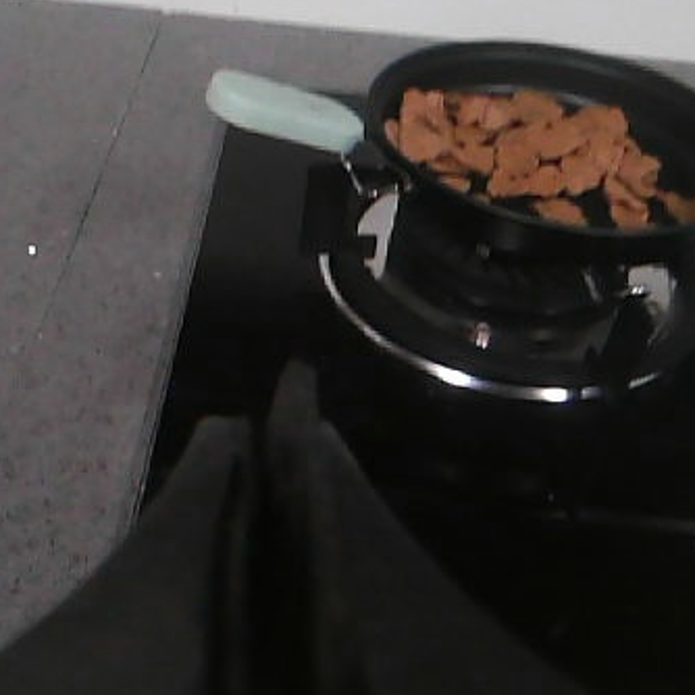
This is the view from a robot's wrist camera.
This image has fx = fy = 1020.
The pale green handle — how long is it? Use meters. 0.062
